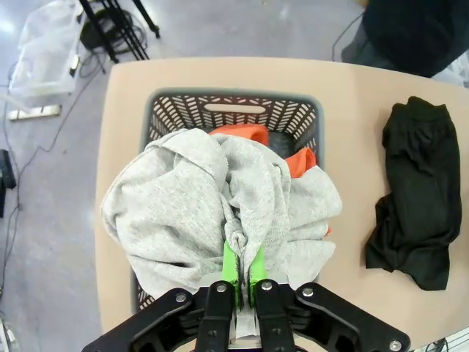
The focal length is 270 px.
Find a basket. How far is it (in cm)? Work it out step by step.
Pixel: (292, 117)
Edges: (146, 115), (323, 132)
Size in the image = √((323 - 146)² + (132 - 115)²) = 178 px
Physical size ≈ 22.2 cm
Distance from the camera = focal length × physical size / size in the image = 270 × 22.2 / 178 = 33.7 cm
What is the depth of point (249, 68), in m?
0.459
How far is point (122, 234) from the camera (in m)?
0.152
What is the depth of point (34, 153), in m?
1.347
